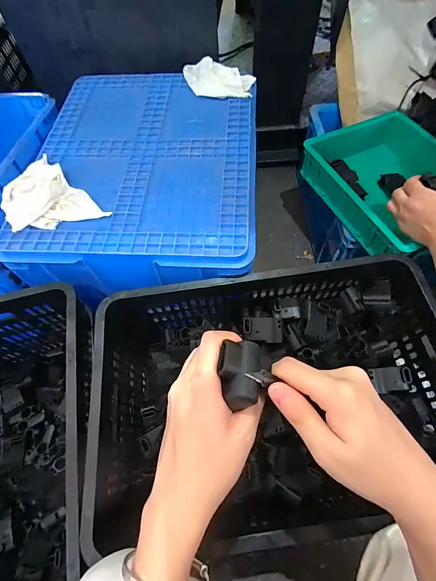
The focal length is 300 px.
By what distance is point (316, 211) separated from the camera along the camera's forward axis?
0.92 metres

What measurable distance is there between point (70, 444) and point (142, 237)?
32.4 centimetres

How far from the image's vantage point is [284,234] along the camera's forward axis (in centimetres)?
91.2

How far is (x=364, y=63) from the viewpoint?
0.74 metres

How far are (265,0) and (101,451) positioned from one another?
0.89 meters

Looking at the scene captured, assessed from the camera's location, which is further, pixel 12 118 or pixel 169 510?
pixel 12 118

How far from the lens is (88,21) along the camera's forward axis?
0.66 meters

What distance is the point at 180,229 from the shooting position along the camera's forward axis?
0.51 m

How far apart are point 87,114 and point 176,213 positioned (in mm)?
356

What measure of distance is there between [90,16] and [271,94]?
1.451 feet

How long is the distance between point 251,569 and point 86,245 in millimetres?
666

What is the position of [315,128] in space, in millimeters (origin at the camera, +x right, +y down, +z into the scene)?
(260, -432, 786)

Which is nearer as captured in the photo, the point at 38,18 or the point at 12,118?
the point at 38,18

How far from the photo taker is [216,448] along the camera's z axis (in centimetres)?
19.2

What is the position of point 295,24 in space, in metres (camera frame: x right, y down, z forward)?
(0.169, -0.583, 0.646)

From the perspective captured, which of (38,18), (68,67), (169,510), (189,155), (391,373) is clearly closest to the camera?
(169,510)

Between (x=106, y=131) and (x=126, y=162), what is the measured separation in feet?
0.36

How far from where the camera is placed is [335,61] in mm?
744

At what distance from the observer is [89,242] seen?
50.3cm

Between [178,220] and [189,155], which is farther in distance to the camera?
[189,155]

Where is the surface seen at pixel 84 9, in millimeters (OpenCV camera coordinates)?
(-291, -616, 646)

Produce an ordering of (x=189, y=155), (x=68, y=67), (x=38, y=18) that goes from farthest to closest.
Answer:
(x=68, y=67) → (x=38, y=18) → (x=189, y=155)

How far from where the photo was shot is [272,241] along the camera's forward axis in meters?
0.90
